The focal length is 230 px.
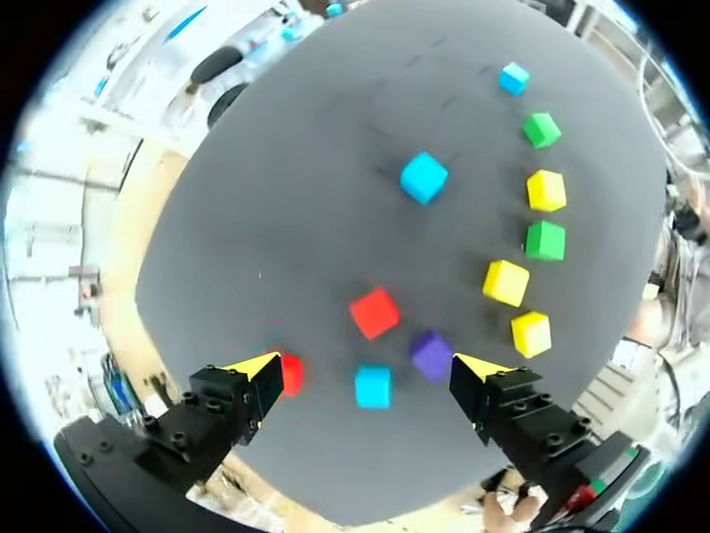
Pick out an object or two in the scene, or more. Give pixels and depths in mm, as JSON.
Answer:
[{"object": "red cube", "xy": [375, 314], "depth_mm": 193}, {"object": "purple cube", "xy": [430, 354], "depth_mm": 183}, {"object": "blue cube", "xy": [373, 385], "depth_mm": 178}]

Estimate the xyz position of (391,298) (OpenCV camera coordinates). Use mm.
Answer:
(24, 25, 219)

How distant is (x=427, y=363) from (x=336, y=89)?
326 millimetres

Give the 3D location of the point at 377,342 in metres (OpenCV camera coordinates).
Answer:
(0.011, 0.070, 0.222)

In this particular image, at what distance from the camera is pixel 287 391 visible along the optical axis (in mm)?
210

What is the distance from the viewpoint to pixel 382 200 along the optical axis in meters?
0.220

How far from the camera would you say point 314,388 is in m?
0.236

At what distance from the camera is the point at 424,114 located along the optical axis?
0.690 ft

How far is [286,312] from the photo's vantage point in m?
0.240

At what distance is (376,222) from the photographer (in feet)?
0.726

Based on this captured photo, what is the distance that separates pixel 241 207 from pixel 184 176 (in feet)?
0.568

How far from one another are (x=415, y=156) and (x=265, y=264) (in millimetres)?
198

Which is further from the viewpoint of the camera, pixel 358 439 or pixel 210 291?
pixel 210 291

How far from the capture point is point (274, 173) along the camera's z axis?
0.243m

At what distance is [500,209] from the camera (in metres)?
0.197

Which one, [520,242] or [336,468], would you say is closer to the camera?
[520,242]

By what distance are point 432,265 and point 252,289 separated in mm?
199

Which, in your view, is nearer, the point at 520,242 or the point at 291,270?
the point at 520,242
